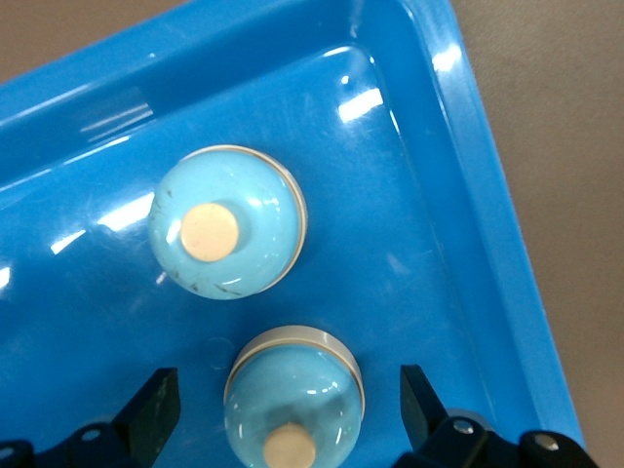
In the comparison between the spot at pixel (224, 325) and the spot at pixel (127, 448), the closer to the camera is the spot at pixel (127, 448).
In this image, the depth of the spot at pixel (457, 65) is roughly 5 inches.
The estimated depth of the spot at pixel (30, 431) from the camera is 8 inches.
Checking the spot at pixel (558, 305) against the spot at pixel (161, 93), the one with less depth is the spot at pixel (161, 93).
